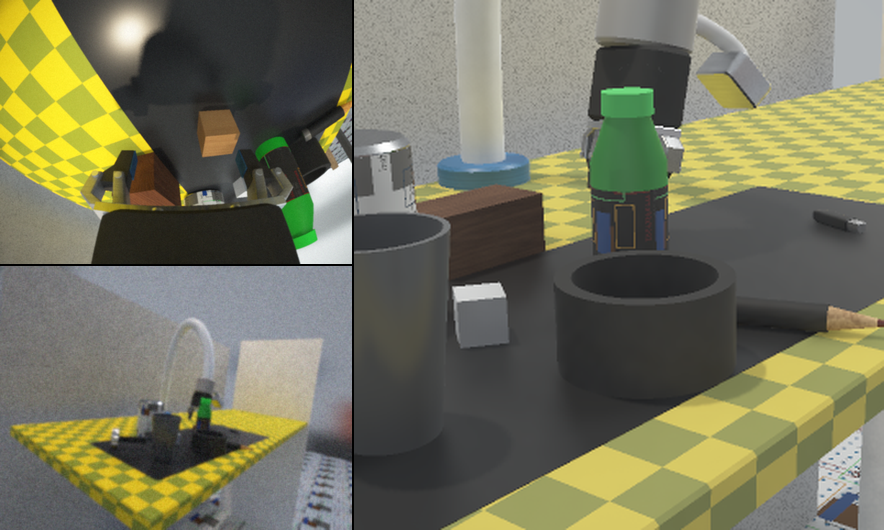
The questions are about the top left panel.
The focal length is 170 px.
The block at (216, 132) and the bottle at (299, 194) sit about 115 mm from each other.
The block at (216, 132) is at a depth of 124 mm.
Between the bottle at (299, 194) and the marker at (325, 121), the lens is nearest to the bottle.
Point (287, 26) is at a depth of 83 mm.
Relative to the camera, point (180, 139) is deeper than point (54, 21) by 97 mm.
